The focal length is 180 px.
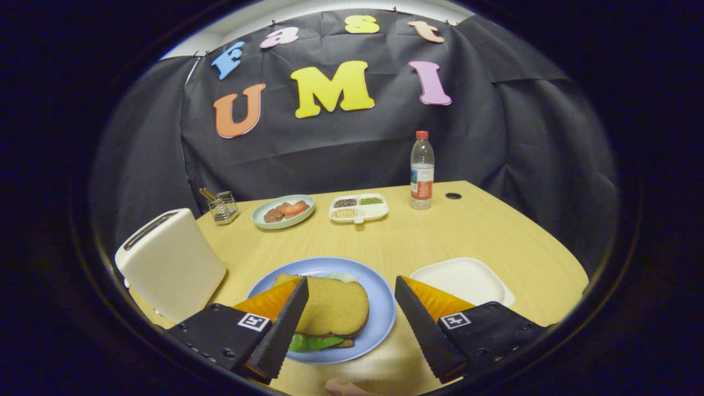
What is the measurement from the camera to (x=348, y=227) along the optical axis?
16.96 inches

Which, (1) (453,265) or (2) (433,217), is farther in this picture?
(2) (433,217)

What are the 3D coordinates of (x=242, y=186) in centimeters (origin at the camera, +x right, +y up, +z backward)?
(-57.4, 8.8, -75.4)

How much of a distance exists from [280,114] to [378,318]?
2.854 feet

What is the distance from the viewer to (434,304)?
0.288ft

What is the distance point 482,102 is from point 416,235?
84.7cm

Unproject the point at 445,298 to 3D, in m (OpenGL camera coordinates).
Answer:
(0.060, -0.075, -0.091)

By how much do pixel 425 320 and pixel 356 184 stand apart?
0.743 metres

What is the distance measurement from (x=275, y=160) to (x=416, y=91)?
2.449 feet

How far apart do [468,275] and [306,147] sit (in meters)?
0.763

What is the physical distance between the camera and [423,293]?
0.105 metres

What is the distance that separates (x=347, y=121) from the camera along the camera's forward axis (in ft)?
2.263

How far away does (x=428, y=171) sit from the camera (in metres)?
0.419

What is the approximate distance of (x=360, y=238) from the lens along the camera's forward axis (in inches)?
14.85

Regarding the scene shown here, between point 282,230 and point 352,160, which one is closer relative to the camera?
point 282,230

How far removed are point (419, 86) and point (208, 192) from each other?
96.5 centimetres

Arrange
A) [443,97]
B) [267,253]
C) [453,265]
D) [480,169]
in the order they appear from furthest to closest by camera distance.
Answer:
[480,169] > [443,97] > [267,253] > [453,265]

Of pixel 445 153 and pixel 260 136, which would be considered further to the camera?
pixel 445 153

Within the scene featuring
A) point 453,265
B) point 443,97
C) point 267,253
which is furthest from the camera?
point 443,97

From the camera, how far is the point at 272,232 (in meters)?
0.425

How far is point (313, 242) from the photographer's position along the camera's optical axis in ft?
1.231

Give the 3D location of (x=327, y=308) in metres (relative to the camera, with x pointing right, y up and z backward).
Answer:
(-0.032, -0.135, -0.159)

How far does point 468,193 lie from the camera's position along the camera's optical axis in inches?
21.21
